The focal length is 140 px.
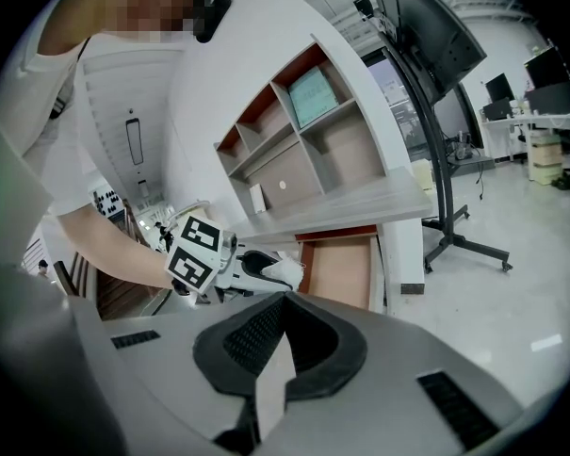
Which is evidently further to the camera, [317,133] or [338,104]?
[317,133]

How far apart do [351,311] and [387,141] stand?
62.4 cm

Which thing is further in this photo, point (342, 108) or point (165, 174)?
point (165, 174)

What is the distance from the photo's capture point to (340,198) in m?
0.386

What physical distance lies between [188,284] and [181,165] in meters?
2.296

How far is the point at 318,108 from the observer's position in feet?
1.391

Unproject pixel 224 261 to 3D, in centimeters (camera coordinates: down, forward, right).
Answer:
(5.0, 19.8, -8.9)

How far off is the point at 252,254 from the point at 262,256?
0.024 m

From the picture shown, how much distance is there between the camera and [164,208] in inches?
157.01

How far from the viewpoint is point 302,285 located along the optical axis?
0.367 metres

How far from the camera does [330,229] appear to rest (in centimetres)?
24.8

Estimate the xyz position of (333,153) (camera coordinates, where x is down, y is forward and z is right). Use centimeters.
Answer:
(-33.5, 56.6, 21.5)

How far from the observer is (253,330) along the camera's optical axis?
75 mm

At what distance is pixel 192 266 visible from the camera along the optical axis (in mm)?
153

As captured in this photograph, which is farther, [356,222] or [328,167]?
[328,167]

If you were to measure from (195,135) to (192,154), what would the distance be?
282mm

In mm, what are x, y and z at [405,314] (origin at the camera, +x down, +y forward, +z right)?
(476, 559, 650)

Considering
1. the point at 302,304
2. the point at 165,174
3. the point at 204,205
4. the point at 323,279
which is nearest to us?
the point at 302,304

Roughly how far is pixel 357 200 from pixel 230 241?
277 mm

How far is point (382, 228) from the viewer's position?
9.13 inches

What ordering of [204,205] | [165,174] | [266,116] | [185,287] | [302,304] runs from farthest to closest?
1. [165,174]
2. [204,205]
3. [266,116]
4. [185,287]
5. [302,304]

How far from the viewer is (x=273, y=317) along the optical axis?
0.094 metres

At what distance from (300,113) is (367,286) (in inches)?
25.35
